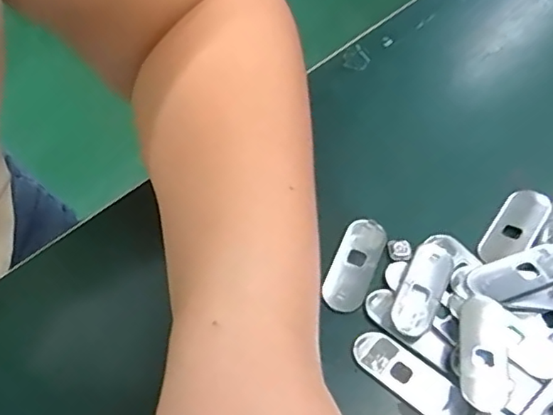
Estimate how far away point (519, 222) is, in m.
0.265
